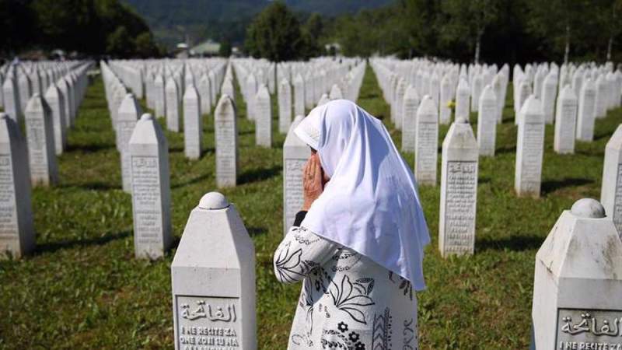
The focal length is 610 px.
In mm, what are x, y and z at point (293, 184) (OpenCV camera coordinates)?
(-213, 119, 7477)

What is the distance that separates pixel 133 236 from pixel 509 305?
4833 mm

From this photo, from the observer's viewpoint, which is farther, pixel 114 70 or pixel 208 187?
pixel 114 70

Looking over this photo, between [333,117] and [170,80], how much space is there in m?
14.5

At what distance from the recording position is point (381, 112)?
21.2 meters

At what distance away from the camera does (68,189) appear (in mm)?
10719

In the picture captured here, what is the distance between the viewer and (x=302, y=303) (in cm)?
293

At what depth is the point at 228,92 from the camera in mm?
17047

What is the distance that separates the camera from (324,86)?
25.8 meters

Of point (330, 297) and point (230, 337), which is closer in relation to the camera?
point (330, 297)

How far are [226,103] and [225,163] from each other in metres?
1.06

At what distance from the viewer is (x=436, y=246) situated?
744 centimetres

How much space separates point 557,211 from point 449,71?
15660mm

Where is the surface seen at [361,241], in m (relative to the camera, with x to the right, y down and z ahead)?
(0.21, 0.28, 2.60)

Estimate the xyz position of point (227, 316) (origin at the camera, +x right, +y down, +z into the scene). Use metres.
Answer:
(-0.44, 0.75, 3.26)

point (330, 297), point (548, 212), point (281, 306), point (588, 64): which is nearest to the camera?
point (330, 297)

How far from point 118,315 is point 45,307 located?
2.67 feet

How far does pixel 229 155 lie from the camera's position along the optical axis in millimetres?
10641

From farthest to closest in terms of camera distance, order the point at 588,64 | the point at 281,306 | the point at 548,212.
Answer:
the point at 588,64 → the point at 548,212 → the point at 281,306

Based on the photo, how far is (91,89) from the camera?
34.9 meters

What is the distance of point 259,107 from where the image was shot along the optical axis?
13914 millimetres

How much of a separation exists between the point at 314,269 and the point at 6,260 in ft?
18.8

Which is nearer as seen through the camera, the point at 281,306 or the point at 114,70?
the point at 281,306
